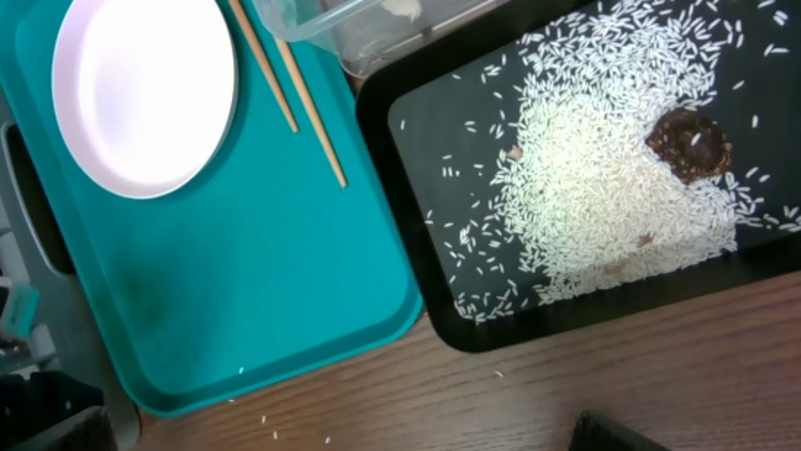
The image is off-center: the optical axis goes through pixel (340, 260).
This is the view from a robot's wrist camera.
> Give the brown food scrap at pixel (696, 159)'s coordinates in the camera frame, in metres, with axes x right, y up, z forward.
(0.196, 0.055, 0.257)
